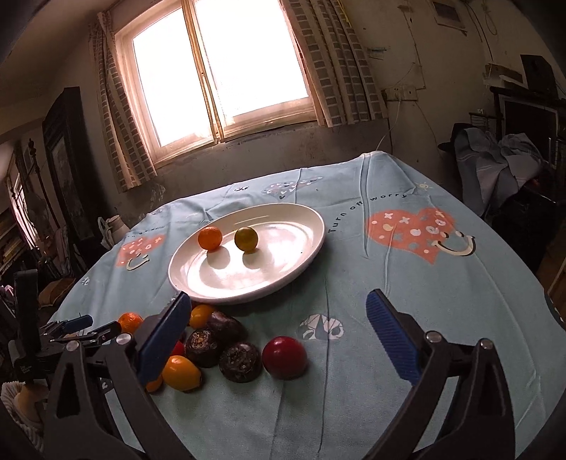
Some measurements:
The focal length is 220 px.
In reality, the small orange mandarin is 4.4 cm wide.
